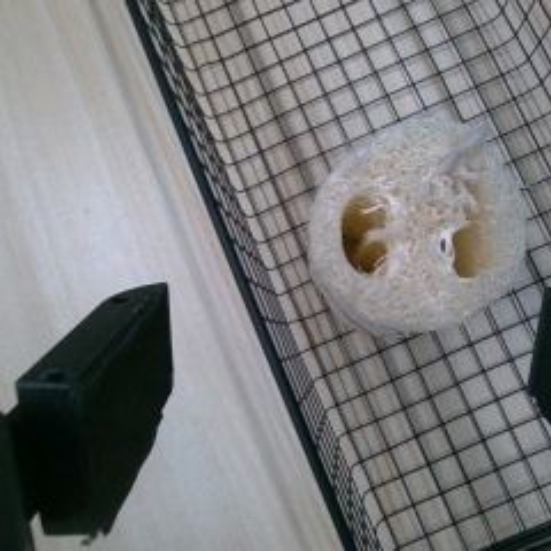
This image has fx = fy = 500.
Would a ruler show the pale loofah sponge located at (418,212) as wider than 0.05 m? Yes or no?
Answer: yes
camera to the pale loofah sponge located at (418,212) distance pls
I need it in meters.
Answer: approx. 0.145 m
